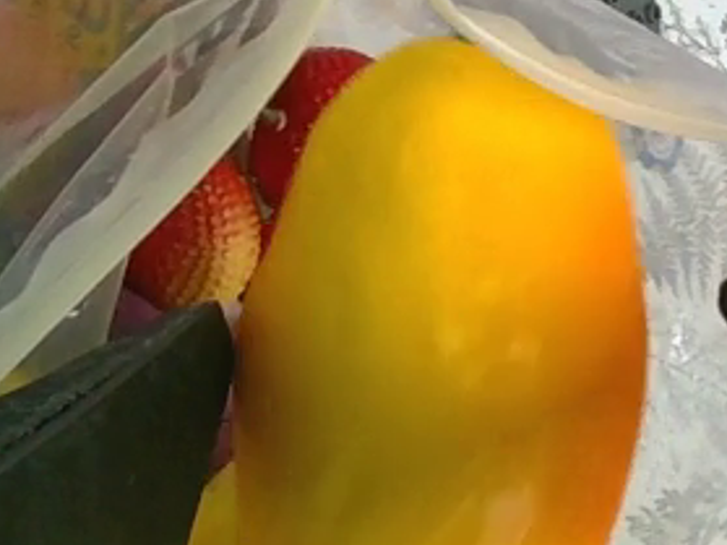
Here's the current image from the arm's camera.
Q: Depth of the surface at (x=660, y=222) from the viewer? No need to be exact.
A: About 53 centimetres.
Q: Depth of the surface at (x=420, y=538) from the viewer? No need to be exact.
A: About 14 centimetres.
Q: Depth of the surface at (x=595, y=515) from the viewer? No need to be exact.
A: About 15 centimetres.
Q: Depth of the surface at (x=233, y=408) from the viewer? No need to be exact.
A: About 16 centimetres.
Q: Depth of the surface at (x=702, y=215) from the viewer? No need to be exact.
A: About 55 centimetres.
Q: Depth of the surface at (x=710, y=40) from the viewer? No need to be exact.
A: About 57 centimetres.
